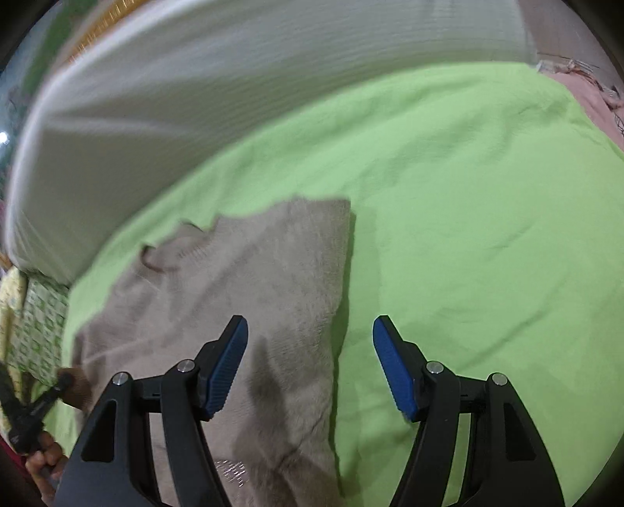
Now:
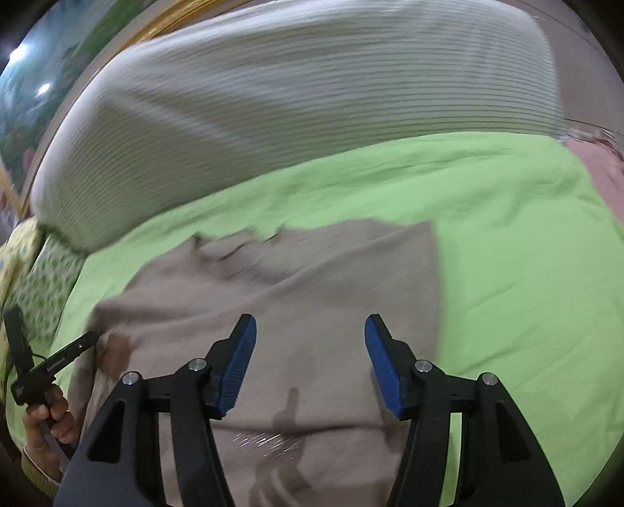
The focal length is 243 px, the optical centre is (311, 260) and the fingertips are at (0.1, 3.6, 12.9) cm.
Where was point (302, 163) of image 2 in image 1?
[253, 136]
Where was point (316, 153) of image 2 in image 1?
[267, 121]
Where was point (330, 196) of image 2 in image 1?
[287, 165]
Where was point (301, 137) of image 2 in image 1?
[246, 109]
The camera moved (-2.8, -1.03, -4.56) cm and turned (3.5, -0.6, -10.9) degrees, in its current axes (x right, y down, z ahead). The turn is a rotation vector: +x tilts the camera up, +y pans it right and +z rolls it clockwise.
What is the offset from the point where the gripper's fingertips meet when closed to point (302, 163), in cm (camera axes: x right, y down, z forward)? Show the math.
Same point in image 1: (253, 136)
Lens distortion: too large to triangulate
Estimated depth ≈ 32.7 cm
Right of the camera ≈ -1.3 cm
Down from the camera ≈ -13.8 cm
Offset = (right, down, depth) - fingertips = (-1.3, -13.8, 32.7) - (0.1, 3.6, 12.9) = (-1.4, -17.4, 19.8) cm
Between the fingers? no
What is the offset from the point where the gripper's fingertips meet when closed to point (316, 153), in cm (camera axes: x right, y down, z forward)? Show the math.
Same point in image 1: (267, 121)
Lens distortion: too large to triangulate
Estimated depth ≈ 31.9 cm
Right of the camera ≈ 0.7 cm
Down from the camera ≈ -15.0 cm
Offset = (right, down, depth) - fingertips = (0.7, -15.0, 31.9) - (0.1, 3.6, 12.9) = (0.6, -18.6, 19.0) cm
Between the fingers? no
